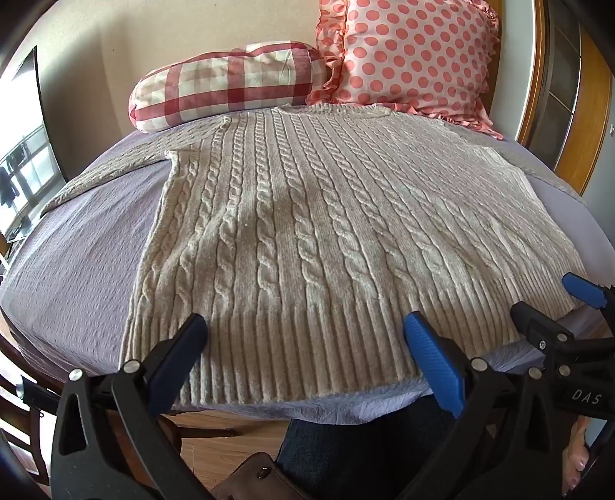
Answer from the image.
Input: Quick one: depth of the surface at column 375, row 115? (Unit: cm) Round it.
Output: 35
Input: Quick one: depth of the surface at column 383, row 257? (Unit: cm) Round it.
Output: 14
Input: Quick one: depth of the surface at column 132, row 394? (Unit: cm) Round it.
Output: 5
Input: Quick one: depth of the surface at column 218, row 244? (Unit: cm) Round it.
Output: 14
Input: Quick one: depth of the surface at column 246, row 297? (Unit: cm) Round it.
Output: 12
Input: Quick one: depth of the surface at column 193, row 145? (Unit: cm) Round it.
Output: 26
